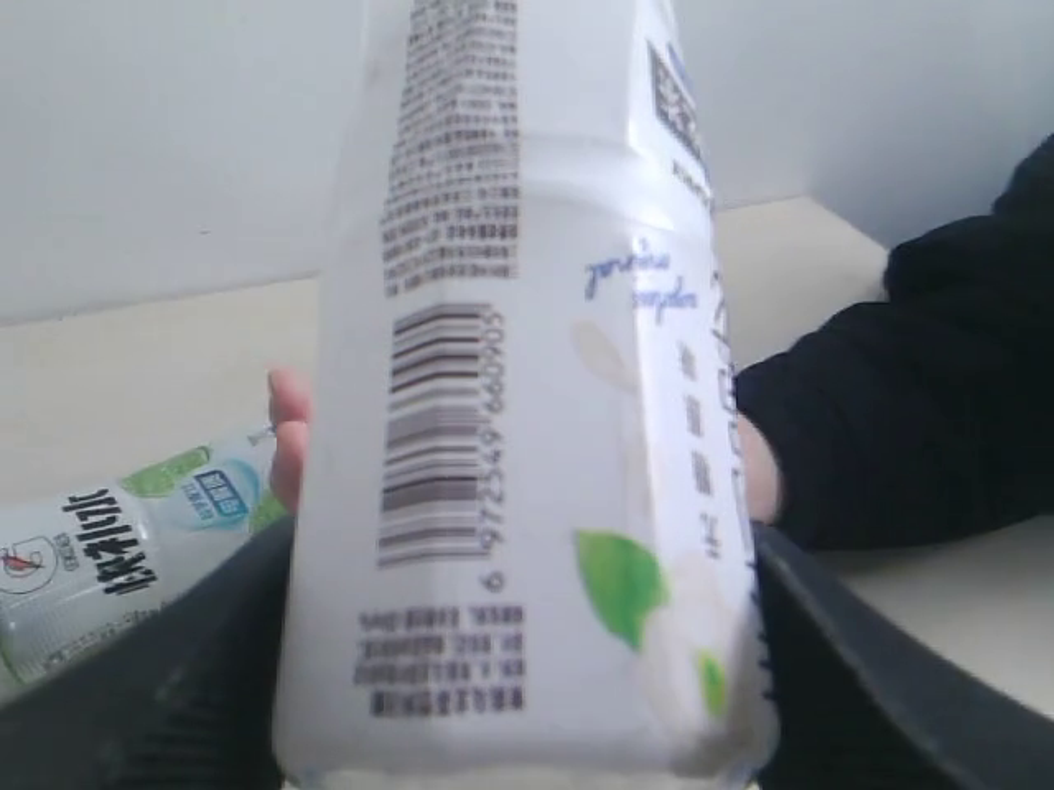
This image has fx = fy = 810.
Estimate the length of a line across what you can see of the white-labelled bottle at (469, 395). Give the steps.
Actual size ≈ 5.4 cm
Edges: (317, 395), (732, 395)
Apparent size = 732 - 317 = 415 px
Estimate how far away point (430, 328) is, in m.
0.097
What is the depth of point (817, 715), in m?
0.085
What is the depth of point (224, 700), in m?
0.081
